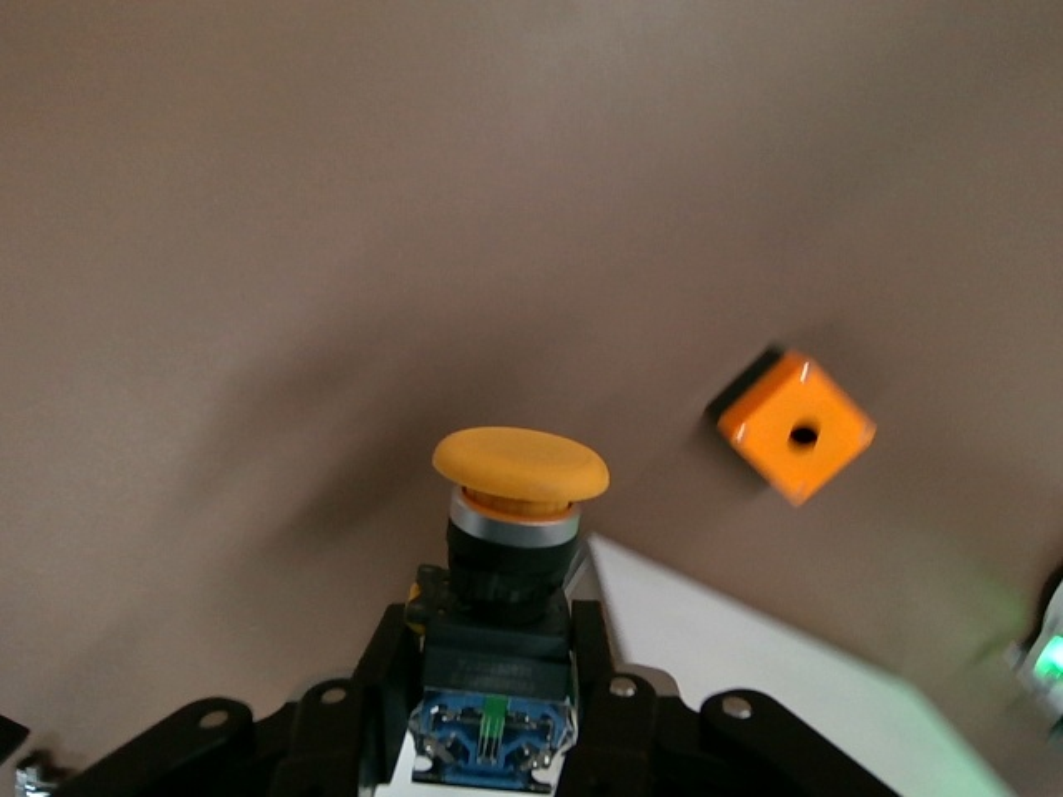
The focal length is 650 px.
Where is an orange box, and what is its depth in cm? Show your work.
Position in the image: (784, 414)
Opposite edges: (744, 373), (838, 472)
Size in pixels = sqrt((838 - 744)^2 + (472 - 373)^2) = 137 px
Actual size: about 9.6 cm
Distance from the camera = focal length * actual size / size in pixels = 650 * 9.6 / 137 = 45.5 cm
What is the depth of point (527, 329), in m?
0.47
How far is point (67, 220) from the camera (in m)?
0.43
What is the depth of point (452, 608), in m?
0.14
